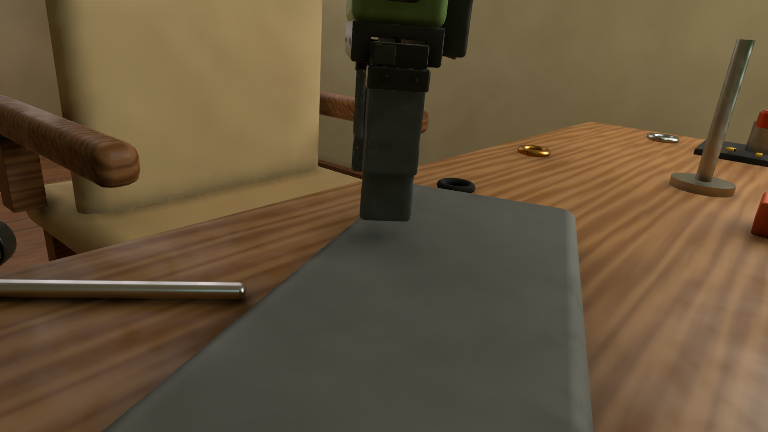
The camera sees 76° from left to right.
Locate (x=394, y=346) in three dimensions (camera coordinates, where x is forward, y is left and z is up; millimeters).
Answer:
(184, -4, -49)

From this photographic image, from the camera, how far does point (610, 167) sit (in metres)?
0.630

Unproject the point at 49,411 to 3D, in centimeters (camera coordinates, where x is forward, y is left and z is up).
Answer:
(17.8, 12.1, -7.1)

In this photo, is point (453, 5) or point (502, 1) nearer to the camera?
point (453, 5)

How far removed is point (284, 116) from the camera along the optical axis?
46.50 inches

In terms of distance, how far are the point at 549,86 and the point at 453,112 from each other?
565mm

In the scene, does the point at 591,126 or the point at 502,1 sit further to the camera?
the point at 502,1

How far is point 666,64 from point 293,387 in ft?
7.931

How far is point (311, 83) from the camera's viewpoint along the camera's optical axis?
1220 millimetres

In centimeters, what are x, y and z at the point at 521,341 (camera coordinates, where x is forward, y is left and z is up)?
(19.3, -5.4, -4.9)

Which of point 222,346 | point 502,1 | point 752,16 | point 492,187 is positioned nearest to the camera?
point 222,346

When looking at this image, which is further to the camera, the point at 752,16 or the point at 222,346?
the point at 752,16

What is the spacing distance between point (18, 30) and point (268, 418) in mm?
3807

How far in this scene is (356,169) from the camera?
1.230 ft

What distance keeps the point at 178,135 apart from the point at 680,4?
2.070m

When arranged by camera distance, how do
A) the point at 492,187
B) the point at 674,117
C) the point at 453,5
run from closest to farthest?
the point at 453,5 → the point at 492,187 → the point at 674,117

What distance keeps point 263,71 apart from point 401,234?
921 millimetres

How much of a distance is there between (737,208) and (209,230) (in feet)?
1.645

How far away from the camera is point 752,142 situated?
0.757 m

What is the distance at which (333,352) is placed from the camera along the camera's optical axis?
0.177 metres

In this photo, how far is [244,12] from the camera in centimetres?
102.4

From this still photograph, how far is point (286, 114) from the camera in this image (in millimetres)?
1184

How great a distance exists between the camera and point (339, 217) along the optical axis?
1.270 ft
